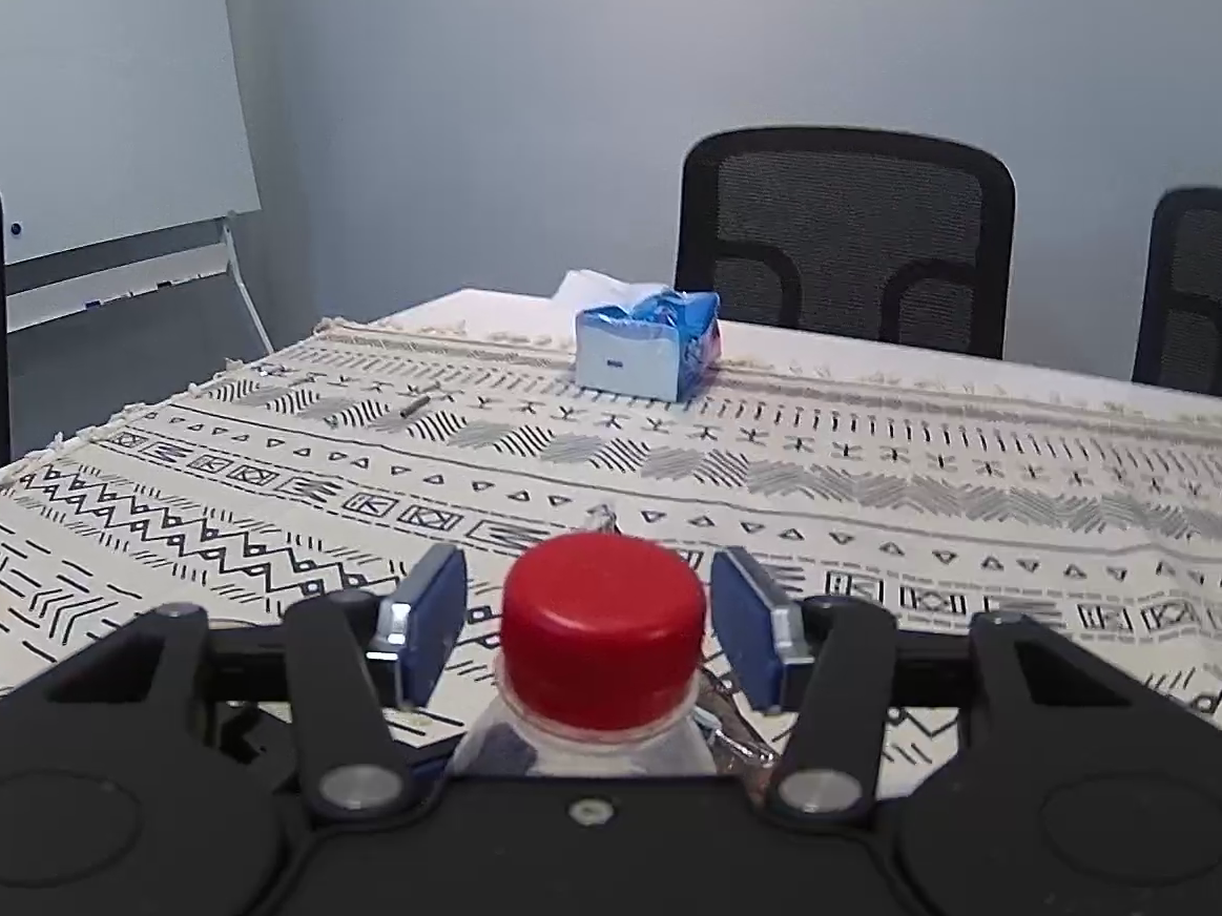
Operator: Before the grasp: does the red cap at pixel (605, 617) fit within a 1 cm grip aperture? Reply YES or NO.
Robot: NO
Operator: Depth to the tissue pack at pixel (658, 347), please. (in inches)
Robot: 27.1 in
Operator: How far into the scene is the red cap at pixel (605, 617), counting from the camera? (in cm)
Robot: 10.3 cm
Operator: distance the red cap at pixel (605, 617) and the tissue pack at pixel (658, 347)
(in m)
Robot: 0.591 m
